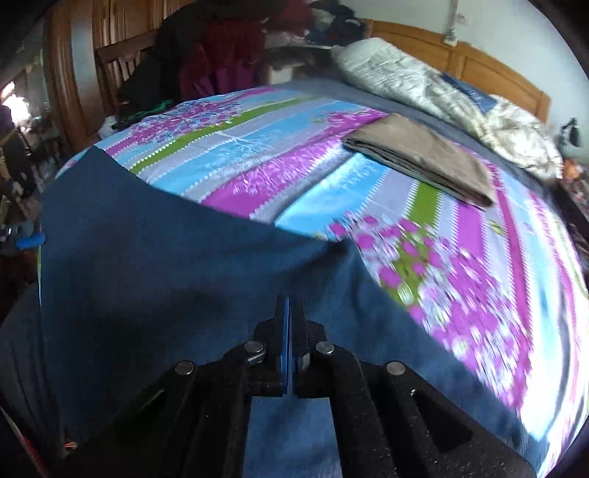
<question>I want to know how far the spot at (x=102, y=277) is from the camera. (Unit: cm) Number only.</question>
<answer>15.4</answer>
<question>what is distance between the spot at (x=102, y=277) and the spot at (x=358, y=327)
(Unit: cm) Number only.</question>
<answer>22.4</answer>
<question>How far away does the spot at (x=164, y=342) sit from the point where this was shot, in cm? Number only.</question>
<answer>12.7</answer>
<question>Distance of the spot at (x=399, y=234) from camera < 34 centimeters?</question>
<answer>yes</answer>
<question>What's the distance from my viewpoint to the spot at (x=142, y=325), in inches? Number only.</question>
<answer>5.2</answer>
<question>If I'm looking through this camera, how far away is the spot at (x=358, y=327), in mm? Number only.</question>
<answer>143</answer>
